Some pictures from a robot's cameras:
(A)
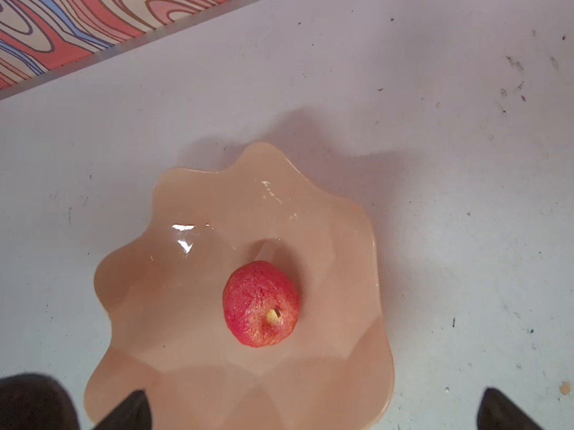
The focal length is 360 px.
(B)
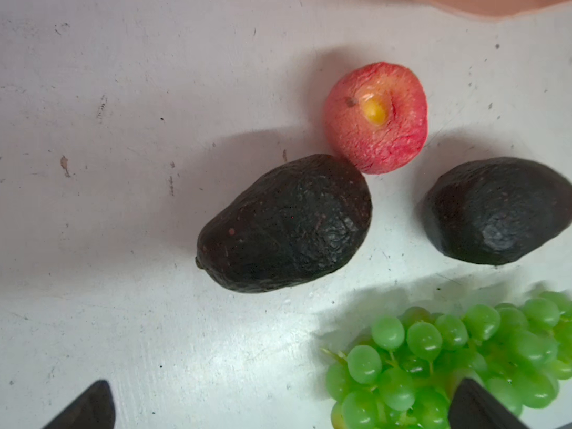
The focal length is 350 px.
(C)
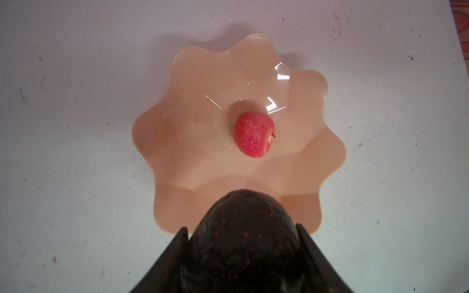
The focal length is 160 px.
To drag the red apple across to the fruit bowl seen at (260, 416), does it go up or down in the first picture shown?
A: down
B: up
A
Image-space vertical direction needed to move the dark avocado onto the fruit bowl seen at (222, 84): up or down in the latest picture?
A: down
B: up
B
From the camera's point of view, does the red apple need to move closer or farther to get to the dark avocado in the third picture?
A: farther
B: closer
B
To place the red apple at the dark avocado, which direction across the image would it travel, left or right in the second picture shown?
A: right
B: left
B
